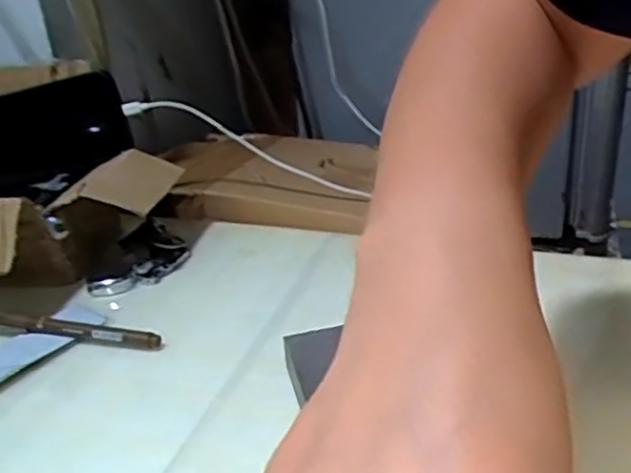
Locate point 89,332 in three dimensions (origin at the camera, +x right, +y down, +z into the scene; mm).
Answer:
(-158, 67, 488)

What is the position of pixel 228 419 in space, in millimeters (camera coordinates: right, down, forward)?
(-52, 109, 414)

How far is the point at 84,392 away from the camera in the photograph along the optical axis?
0.446m

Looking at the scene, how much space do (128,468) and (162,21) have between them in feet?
2.173

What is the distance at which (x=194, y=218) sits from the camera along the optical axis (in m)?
0.670

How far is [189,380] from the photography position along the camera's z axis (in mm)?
444

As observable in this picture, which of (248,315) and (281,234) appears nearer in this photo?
(248,315)

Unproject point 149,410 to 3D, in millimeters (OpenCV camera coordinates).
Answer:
(-102, 107, 426)

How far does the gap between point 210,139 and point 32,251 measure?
0.296 m

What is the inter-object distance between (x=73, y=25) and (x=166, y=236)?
0.230m

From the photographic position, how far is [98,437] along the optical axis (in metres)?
0.411

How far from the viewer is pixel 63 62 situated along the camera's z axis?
61.5 centimetres

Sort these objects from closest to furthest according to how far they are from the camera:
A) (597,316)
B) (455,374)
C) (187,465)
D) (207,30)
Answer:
(455,374)
(187,465)
(597,316)
(207,30)

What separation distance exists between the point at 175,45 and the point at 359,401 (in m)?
0.867

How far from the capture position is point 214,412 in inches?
16.49

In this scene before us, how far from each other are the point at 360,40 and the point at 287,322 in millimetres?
497

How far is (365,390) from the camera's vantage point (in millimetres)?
163

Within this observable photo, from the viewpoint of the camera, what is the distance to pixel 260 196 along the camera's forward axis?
0.663m

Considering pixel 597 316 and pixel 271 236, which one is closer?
pixel 597 316

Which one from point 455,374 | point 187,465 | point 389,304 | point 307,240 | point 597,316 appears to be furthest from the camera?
point 307,240

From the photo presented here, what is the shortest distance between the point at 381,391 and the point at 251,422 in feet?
0.884

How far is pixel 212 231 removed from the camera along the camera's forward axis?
0.631 metres

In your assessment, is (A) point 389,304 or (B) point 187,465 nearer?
(A) point 389,304
